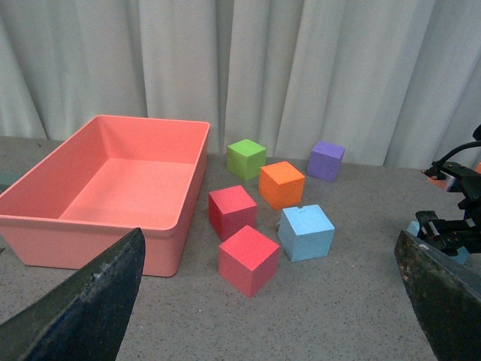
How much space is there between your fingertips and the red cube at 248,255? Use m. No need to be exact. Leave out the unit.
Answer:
0.29
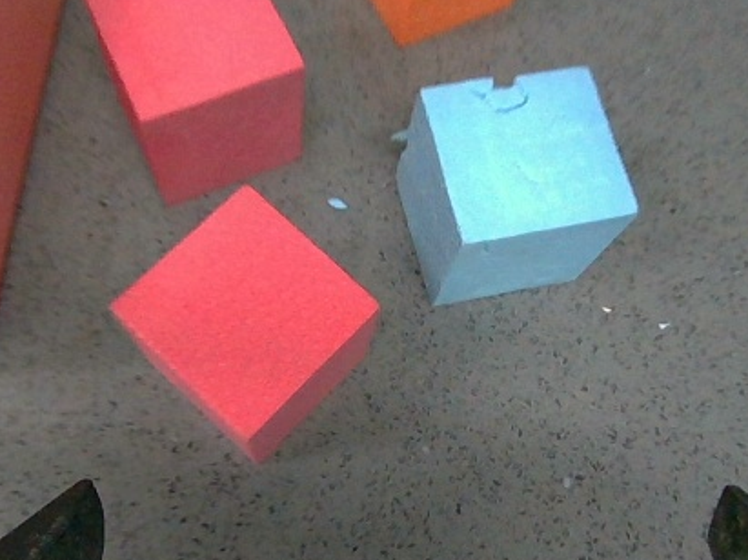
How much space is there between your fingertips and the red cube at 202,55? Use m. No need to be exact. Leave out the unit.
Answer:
0.20
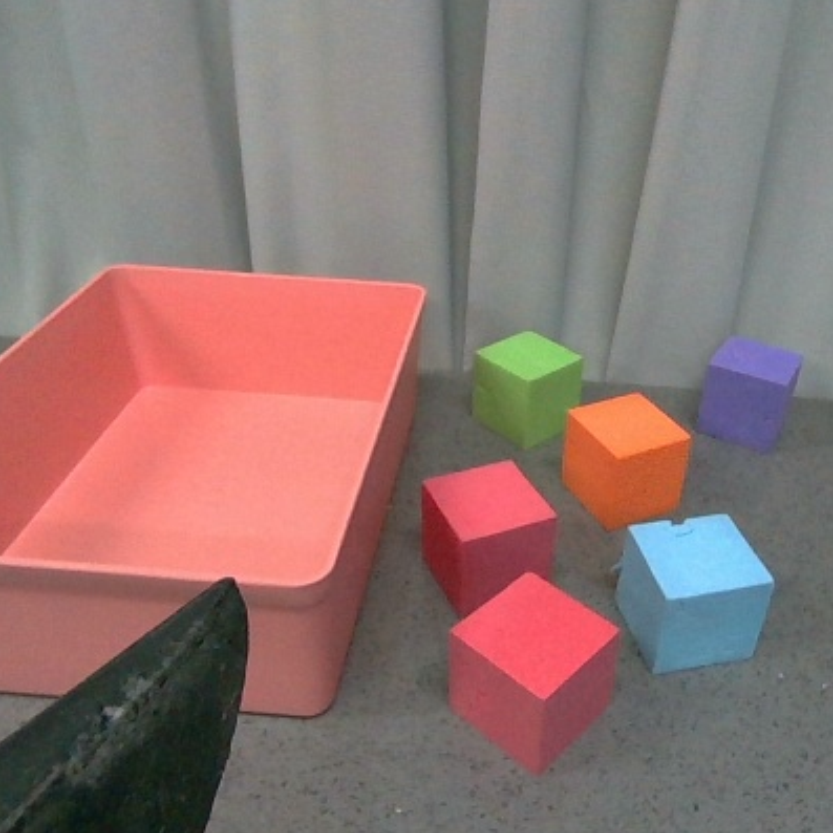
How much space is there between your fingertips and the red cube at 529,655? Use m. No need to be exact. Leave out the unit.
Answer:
0.29
